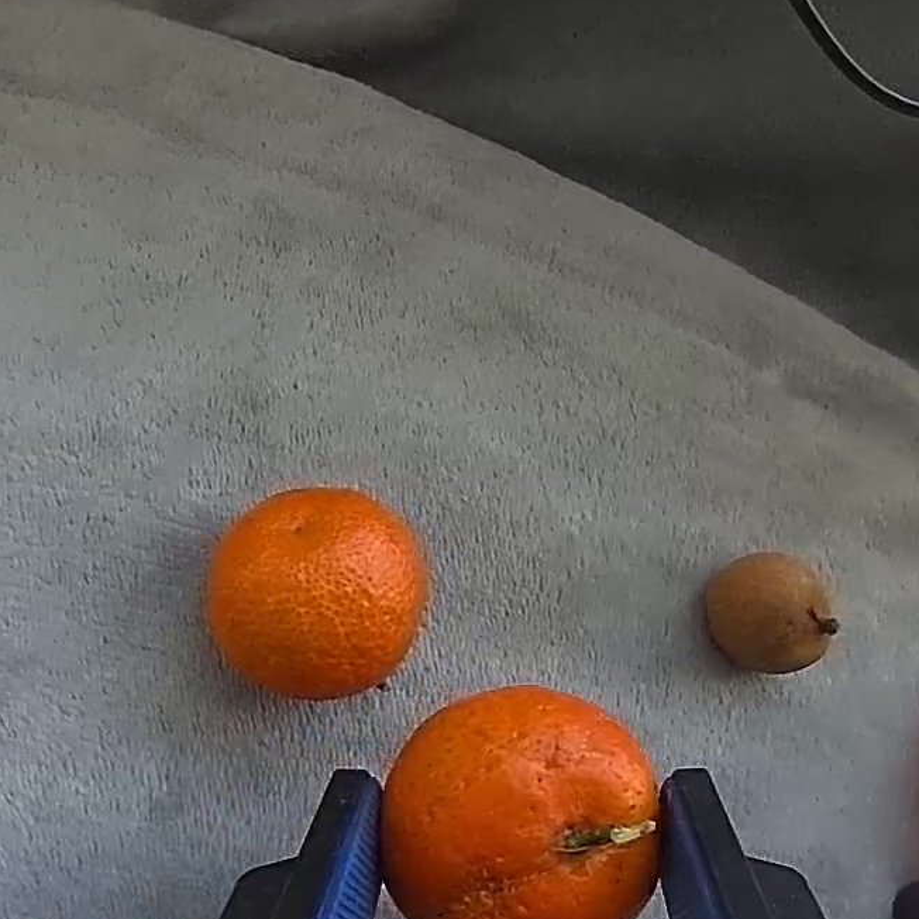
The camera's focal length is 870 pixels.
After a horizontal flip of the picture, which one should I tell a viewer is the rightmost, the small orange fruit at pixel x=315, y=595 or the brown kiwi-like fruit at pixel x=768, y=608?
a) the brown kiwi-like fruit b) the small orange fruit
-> b
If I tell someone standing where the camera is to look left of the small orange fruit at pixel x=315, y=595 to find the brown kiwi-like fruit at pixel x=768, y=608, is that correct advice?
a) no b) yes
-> a
